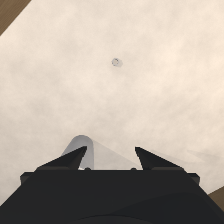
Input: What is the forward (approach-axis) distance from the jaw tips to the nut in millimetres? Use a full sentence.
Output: The approach depth from the fingertips to the nut is about 89 mm.
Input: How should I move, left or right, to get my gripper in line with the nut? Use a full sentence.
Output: The nut lies to the gripper's right.
